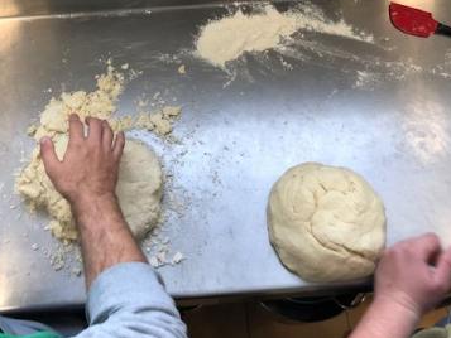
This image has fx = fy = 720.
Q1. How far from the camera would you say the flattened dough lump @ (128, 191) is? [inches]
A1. Around 40.4 inches.

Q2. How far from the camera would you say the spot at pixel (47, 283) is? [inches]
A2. Around 39.1 inches.

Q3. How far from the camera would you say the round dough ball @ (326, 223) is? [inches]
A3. Around 38.4 inches.

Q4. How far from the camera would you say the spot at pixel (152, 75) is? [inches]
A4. Around 46.0 inches.

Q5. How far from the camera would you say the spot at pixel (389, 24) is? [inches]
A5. Around 47.5 inches.

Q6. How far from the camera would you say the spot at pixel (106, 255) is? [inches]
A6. Around 35.3 inches.

